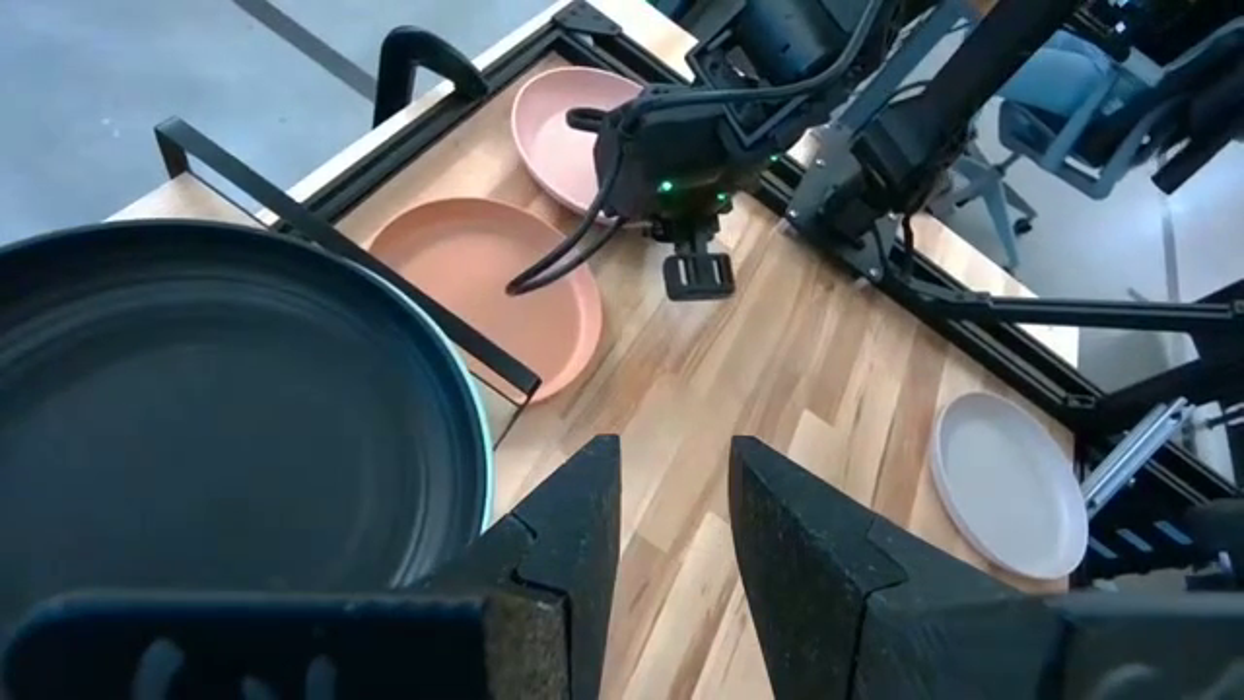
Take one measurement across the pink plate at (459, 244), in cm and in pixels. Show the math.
True size ≈ 18.0 cm
Edges: (423, 204), (591, 354)
Apparent size = √((591 - 423)² + (354 - 204)²) = 225 px
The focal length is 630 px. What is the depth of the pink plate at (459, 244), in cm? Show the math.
Distance = focal length · true size / apparent size = 630 · 18.0 / 225 = 50.4 cm
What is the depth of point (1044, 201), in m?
2.612
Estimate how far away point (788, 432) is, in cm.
56.0
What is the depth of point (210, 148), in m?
0.280
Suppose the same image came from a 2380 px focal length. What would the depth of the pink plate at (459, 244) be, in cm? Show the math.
Distance = focal length · true size / apparent size = 2380 · 18.0 / 225 = 190.4 cm
